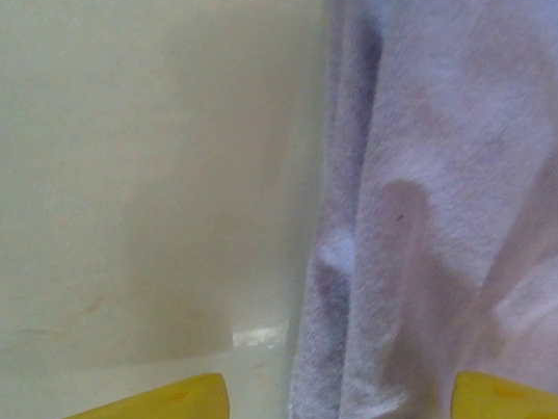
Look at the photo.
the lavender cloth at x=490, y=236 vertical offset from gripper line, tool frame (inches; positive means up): 1.5
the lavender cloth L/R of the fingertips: right
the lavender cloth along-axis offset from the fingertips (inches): 0.2
